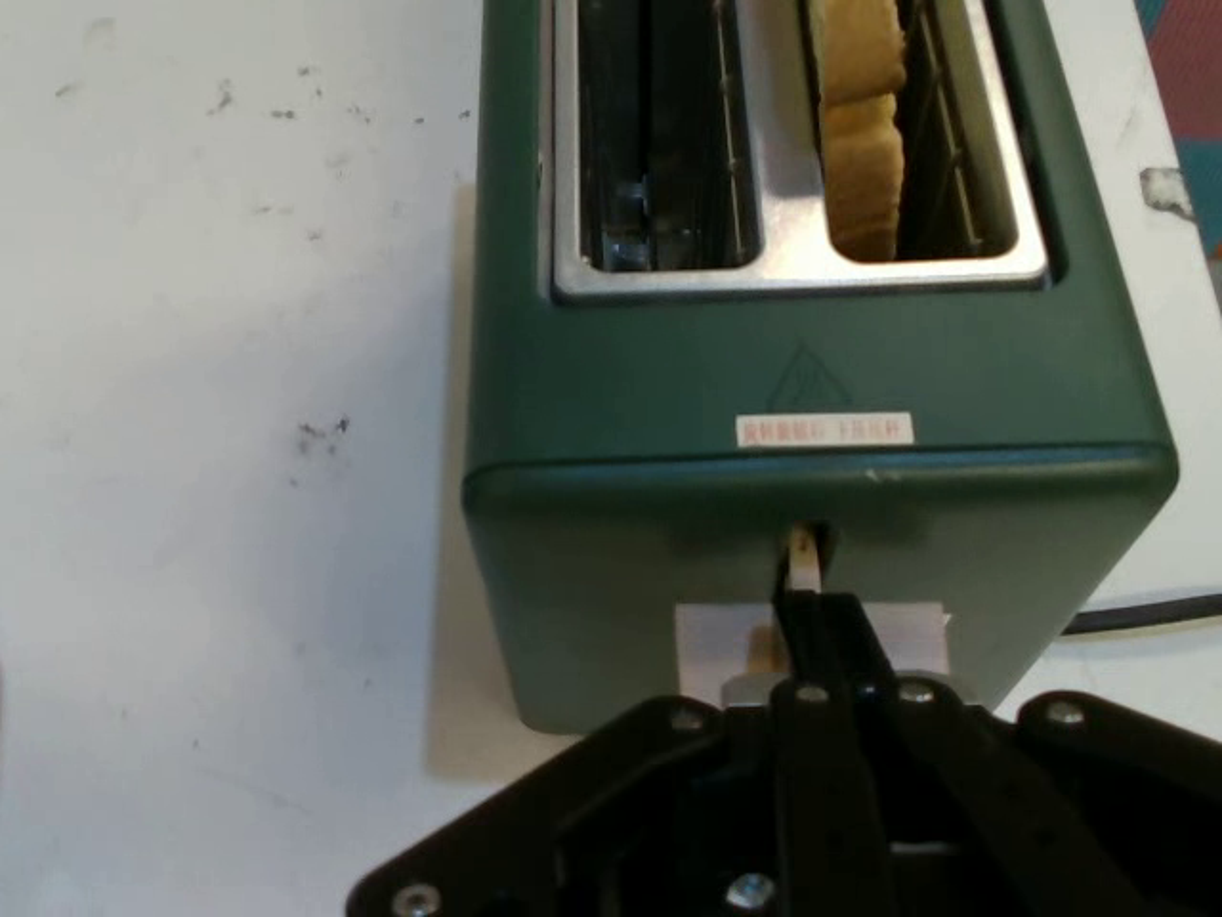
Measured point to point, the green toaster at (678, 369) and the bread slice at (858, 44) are 69 mm apart.
